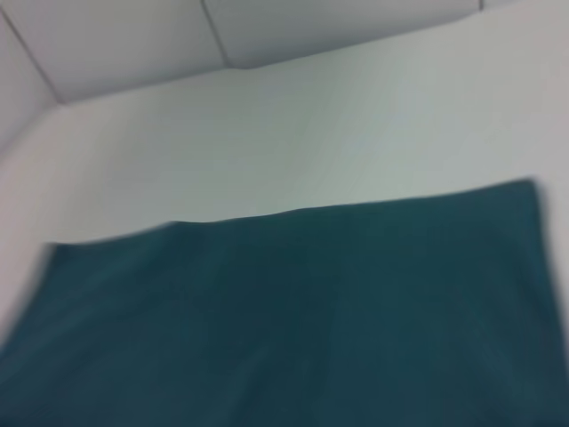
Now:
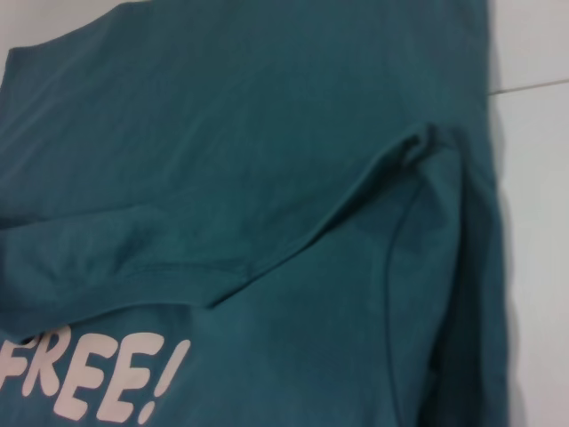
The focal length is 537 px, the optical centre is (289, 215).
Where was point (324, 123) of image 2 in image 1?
[395, 391]
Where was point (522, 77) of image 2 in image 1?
out of view
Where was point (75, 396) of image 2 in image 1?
out of view
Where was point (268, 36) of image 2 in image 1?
[329, 278]
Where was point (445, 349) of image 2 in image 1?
out of view
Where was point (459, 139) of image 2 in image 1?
out of view
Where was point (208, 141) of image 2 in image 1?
[261, 386]
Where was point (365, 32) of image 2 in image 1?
[434, 296]
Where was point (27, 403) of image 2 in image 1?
out of view
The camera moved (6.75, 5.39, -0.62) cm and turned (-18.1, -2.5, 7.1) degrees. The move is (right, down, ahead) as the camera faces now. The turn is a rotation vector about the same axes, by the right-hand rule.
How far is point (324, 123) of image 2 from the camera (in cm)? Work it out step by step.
In image 1: (395, 391)
Lens distortion: small
Corrected for the turn = (395, 391) rotated by (18.1, 2.5, -7.1) degrees = (424, 202)
Shift in x = 424 - 324 = 100 px
Pixels from centre = 424 - 289 = 135 px
Depth = (focal length × move right - pixels from centre × move ahead) / shift = (537 × 6.75 - 135 × (-0.62)) / 100 = (3624.75 - (-83.7)) / 100 = 3708.45 / 100 = 37.1 cm
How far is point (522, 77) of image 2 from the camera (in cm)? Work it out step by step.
In image 1: out of view, so can't triangulate
Depth ≈ 32.2 cm
